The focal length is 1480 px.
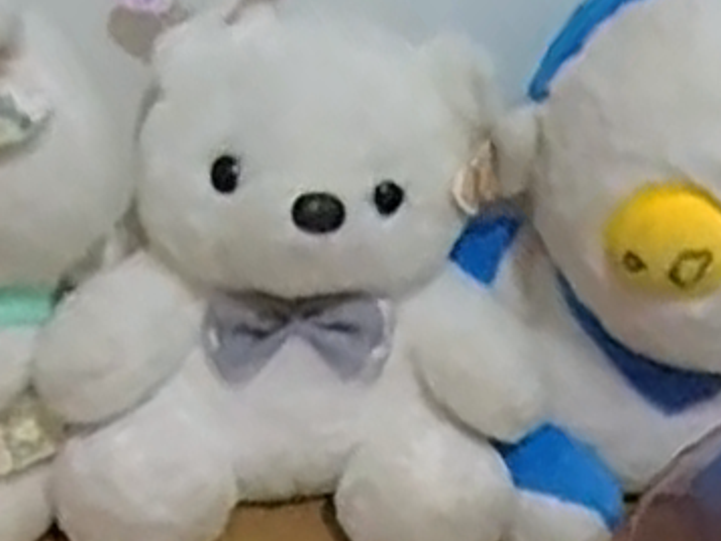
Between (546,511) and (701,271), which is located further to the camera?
(546,511)

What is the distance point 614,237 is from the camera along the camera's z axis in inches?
19.74

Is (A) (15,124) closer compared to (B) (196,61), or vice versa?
(A) (15,124)

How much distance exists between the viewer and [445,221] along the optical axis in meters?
0.54

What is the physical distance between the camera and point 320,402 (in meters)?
0.55

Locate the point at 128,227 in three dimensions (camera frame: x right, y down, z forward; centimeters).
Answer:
(-9.4, -1.8, 60.6)

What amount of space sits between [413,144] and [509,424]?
11.4 centimetres

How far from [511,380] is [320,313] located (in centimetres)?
8.0

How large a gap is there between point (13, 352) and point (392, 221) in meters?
0.14

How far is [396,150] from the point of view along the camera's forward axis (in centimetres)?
52.0

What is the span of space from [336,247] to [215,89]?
7.1cm

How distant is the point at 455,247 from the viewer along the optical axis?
22.16 inches

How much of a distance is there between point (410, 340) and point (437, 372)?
0.052ft

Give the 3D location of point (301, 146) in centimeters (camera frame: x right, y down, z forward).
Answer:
(-2.0, -4.2, 50.5)

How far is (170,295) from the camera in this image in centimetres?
55.8

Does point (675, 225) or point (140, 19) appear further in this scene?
point (140, 19)

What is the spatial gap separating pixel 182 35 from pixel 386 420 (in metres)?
0.16

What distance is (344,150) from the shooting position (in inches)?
20.03

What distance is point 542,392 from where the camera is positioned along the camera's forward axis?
1.823 feet

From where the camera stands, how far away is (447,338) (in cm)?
56.4

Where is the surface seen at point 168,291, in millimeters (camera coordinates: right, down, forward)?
(-72, 8, 557)
